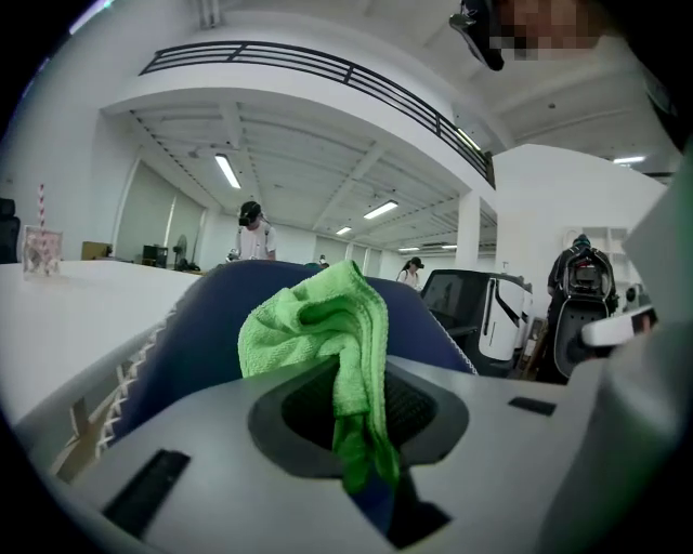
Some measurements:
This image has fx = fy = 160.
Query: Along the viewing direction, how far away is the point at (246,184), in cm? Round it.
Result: 330 centimetres
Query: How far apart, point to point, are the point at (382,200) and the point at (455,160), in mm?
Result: 1908 millimetres
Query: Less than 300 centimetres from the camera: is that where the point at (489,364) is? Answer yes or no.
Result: Yes
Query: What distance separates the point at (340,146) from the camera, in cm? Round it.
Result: 201 centimetres
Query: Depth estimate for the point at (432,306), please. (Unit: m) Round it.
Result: 1.07 metres
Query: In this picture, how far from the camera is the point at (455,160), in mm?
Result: 1790 millimetres
